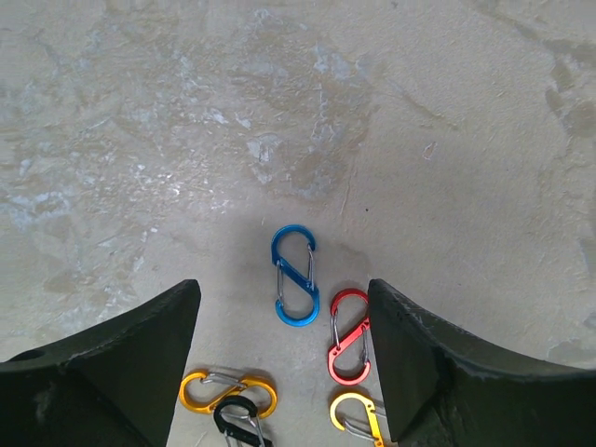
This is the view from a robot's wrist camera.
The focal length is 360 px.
Q: How far back from the lens is the blue clip seen at (295,277)? I need it in centimeters. Digits only.
A: 18.2
Q: How far is the red clip seen at (349,337) from where the picture was taken? I need it in centimeters. Digits only.
A: 18.6
Q: Could you work out the distance between the blue clip seen at (295,277) and the red clip seen at (349,337)? I need it in centimeters. Digits only.
A: 4.2
Q: what is distance of the spot at (232,19) to the camera
I need it in centimeters. Digits only.
A: 17.4
Q: What distance is the spot at (386,433) from the camera at? I need it in centimeters. Digits only.
A: 19.4
